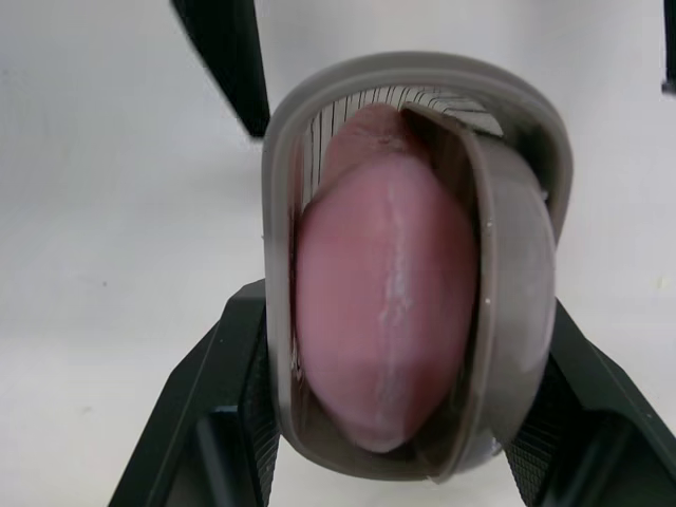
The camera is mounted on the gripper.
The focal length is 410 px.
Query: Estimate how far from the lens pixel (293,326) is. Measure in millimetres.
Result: approx. 64 millimetres
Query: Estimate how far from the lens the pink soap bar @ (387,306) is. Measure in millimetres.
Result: approx. 55 millimetres
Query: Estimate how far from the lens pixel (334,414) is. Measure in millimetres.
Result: approx. 63 millimetres
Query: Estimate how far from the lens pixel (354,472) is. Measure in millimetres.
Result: approx. 65 millimetres
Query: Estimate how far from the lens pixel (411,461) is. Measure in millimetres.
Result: approx. 65 millimetres
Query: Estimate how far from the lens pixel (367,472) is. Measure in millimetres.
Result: approx. 65 millimetres
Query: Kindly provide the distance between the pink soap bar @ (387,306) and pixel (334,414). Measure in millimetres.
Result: approx. 20 millimetres
